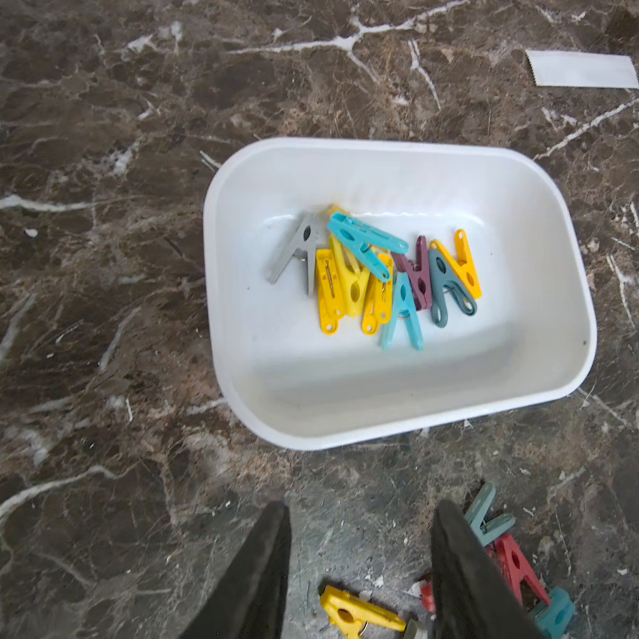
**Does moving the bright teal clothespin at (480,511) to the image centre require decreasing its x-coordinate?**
yes

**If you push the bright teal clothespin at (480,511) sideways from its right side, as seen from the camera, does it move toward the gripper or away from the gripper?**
toward the gripper

